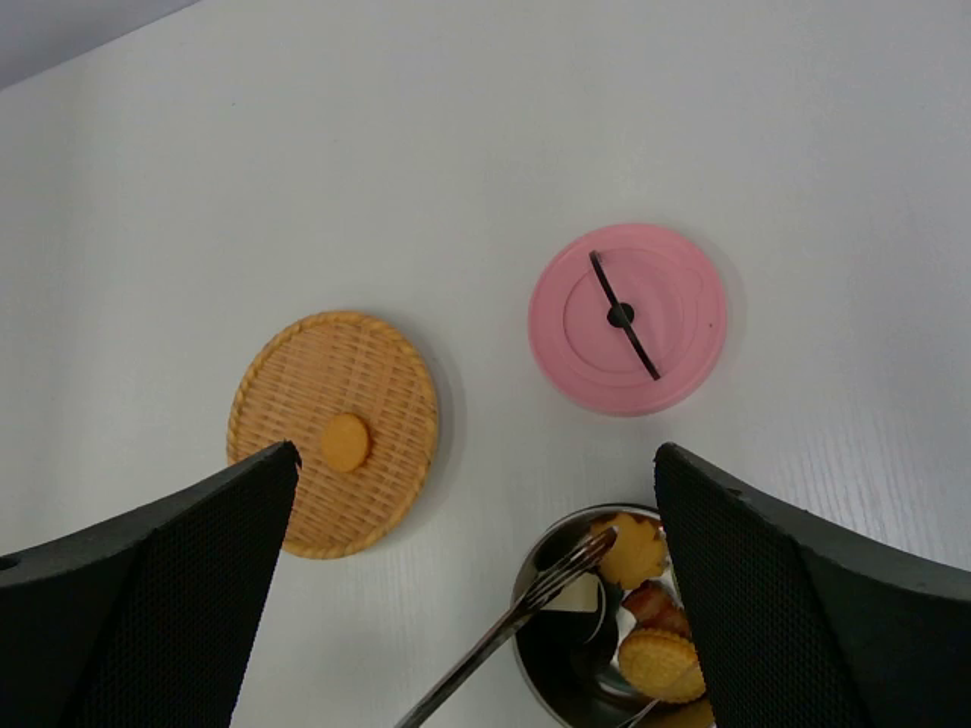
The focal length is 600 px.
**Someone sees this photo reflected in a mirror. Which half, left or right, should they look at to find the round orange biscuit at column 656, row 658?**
left

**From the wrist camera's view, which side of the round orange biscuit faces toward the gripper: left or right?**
left

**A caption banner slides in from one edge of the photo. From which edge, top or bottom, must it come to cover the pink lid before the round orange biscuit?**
top

